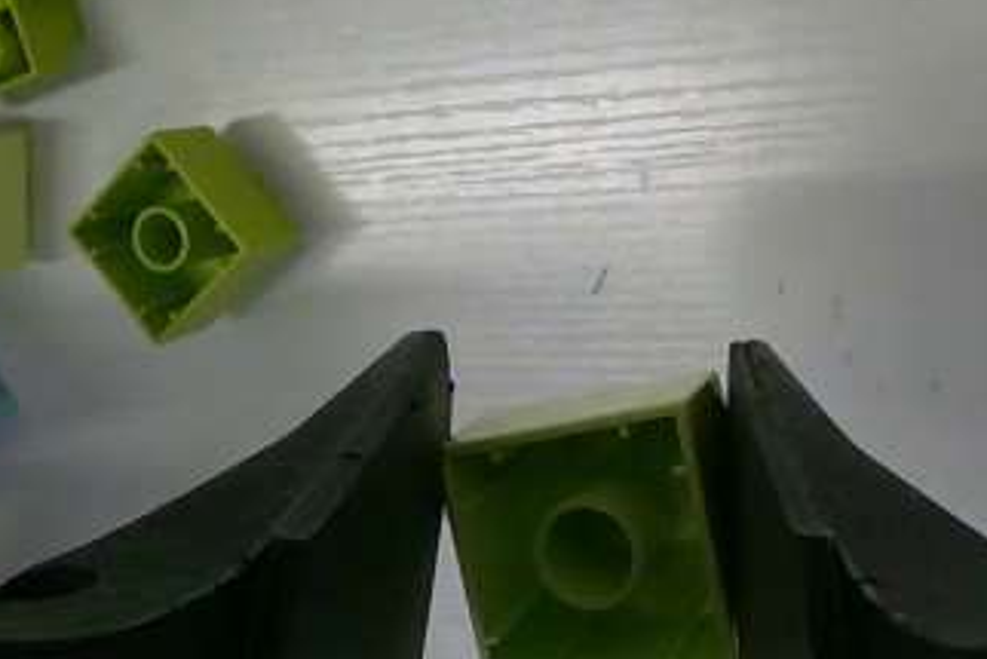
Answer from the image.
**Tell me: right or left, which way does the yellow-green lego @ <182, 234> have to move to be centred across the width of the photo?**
Right.

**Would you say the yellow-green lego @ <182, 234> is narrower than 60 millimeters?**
Yep.

